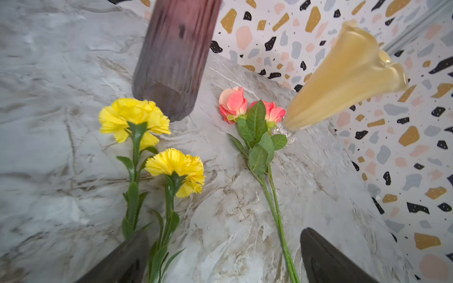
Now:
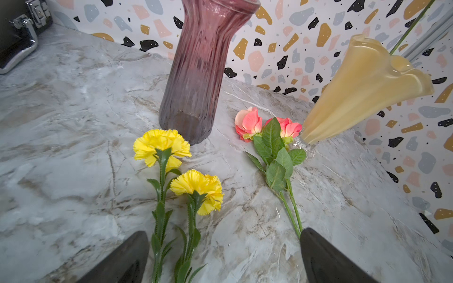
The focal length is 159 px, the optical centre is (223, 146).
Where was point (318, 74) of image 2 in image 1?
[302, 62]
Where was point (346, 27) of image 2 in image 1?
[335, 15]
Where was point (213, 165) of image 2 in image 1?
[194, 146]
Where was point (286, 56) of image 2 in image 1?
[274, 38]
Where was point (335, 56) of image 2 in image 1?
[320, 44]
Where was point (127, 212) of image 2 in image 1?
[91, 194]
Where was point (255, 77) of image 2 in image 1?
[241, 56]
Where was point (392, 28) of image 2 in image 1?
[374, 23]
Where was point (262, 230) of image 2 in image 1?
[242, 213]
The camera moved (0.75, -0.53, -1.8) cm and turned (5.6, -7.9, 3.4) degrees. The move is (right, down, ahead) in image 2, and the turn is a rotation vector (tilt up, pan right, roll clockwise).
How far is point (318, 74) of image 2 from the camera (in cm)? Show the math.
Match in image 1: (302, 62)
Lens distortion: small
With the camera's turn undone = (302, 62) rotated by (-5.6, 7.9, -3.4) degrees = (322, 70)
Parallax in x = 322 - 318 = 4 px, too small to triangulate
Depth: about 58.0 cm
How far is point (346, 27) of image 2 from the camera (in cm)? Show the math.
Match in image 1: (335, 15)
Lens distortion: small, but non-square pixels can throw off triangulation
Depth: about 47.4 cm
